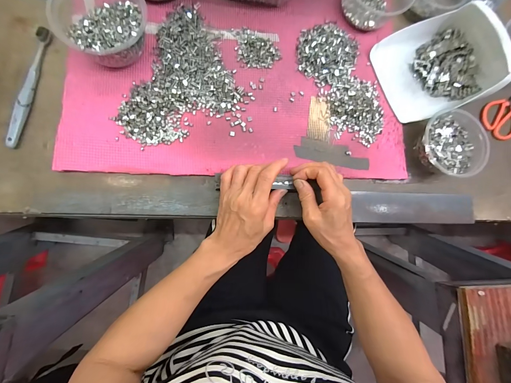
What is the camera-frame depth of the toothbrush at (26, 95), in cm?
35.1
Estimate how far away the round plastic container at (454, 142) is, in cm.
40.3
